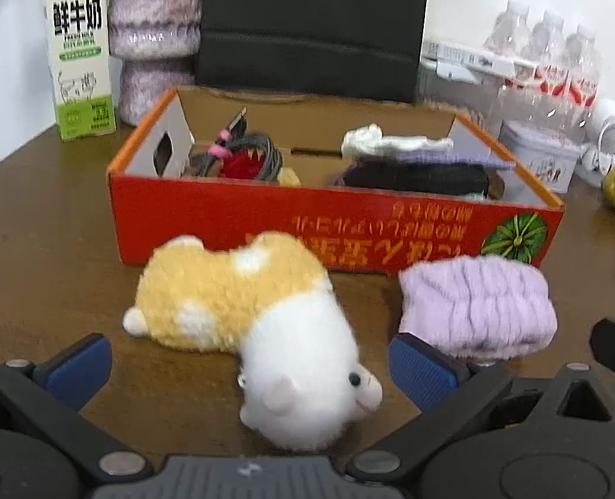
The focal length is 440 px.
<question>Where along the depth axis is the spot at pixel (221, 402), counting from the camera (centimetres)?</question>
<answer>approx. 20.9 cm</answer>
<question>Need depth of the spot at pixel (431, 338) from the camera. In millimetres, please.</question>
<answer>approx. 235 mm</answer>
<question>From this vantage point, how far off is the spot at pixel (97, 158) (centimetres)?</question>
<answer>approx. 42.9 cm</answer>
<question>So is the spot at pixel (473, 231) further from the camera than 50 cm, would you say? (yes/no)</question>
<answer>no</answer>
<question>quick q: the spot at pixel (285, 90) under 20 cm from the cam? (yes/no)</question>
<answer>no</answer>
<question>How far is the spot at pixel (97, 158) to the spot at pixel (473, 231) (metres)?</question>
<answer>approx. 0.382 m</answer>
